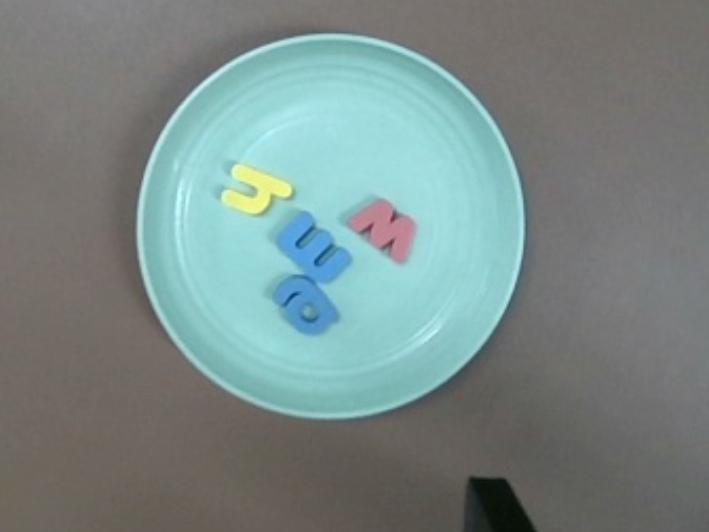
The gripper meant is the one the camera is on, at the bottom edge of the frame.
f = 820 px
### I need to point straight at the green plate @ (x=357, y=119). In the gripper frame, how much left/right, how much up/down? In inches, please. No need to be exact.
Right 2 in, then up 3 in.

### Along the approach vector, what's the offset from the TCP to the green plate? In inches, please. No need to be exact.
About 11 in.

